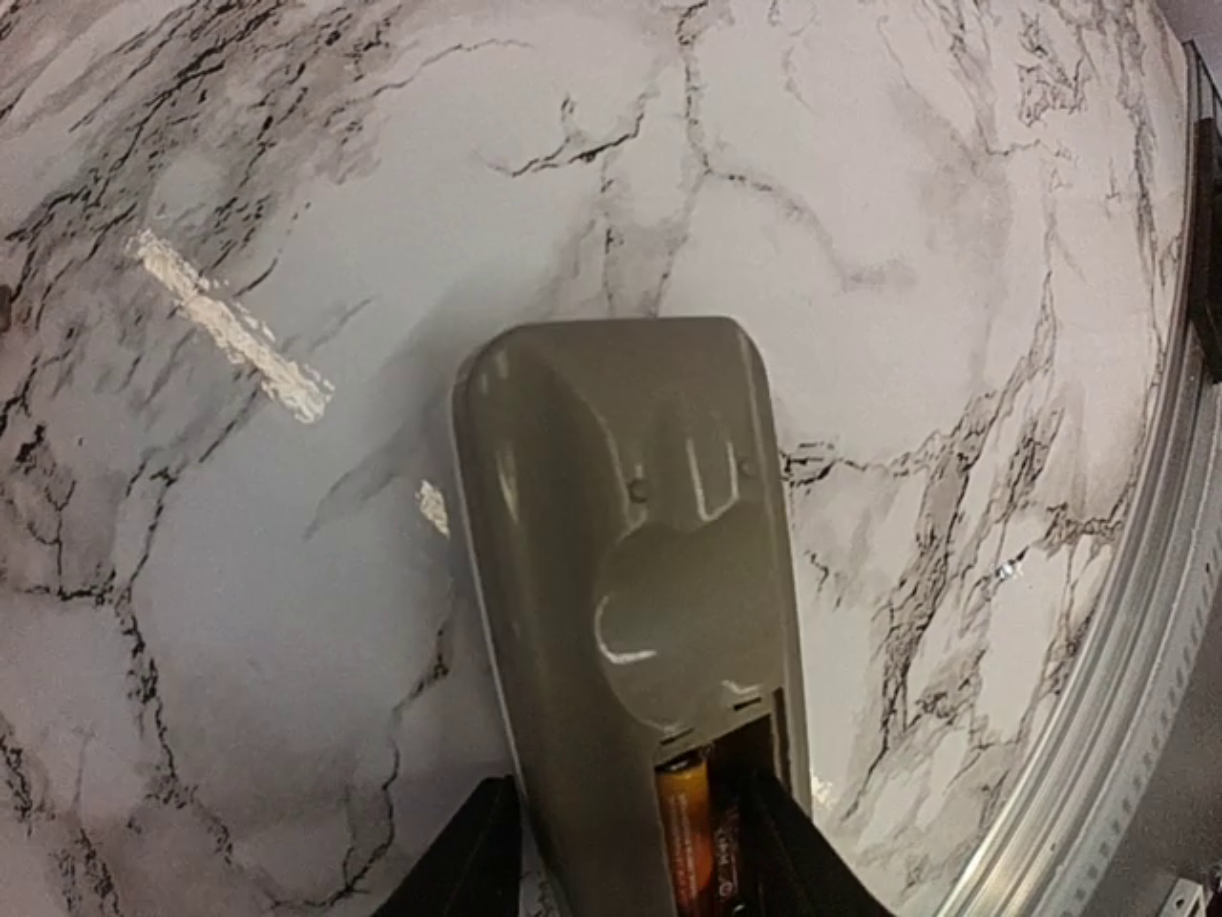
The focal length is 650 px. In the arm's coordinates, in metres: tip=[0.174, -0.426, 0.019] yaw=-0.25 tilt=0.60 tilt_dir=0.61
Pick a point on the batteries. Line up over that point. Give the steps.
Batteries: at (686, 841)
Going straight down, the gripper lands at: (629, 806)
Error right in the image ~ 0.003 m
Error up in the image ~ 0.000 m
Image right, in the arm's axes = (cos(yaw), sin(yaw)) = (cos(-0.25), sin(-0.25)) = (0.969, -0.247)
Image up, in the arm's axes = (-sin(yaw), cos(yaw)) = (0.247, 0.969)
Move = error right * image right + error up * image up = 0.003 * (0.969, -0.247) + 0.000 * (0.247, 0.969) = (0.003, -0.001) m
Target = tip + move = (0.174, -0.426) + (0.003, -0.001) = (0.177, -0.427) m
Distance to move = sqrt(0.003**2 + (-0.001)**2) = 0.003 m
Lined up to begin with (within 0.02 m)? 0.003 < 0.02, so yes
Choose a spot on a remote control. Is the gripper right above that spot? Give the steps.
Remote control: at (621, 575)
Going straight down, the gripper lands at: (629, 806)
Error right in the image ~ -0.006 m
Error up in the image ~ 0.040 m
Image right, in the arm's axes = (cos(yaw), sin(yaw)) = (cos(-0.25), sin(-0.25)) = (0.969, -0.247)
Image up, in the arm's axes = (-sin(yaw), cos(yaw)) = (0.247, 0.969)
Move = error right * image right + error up * image up = -0.006 * (0.969, -0.247) + 0.040 * (0.247, 0.969) = (0.004, 0.040) m
Target = tip + move = (0.174, -0.426) + (0.004, 0.040) = (0.178, -0.386) m
Distance to move = sqrt(0.004**2 + 0.040**2) = 0.040 m
Lined up (within 0.02 m)? 0.040 >= 0.02, so no
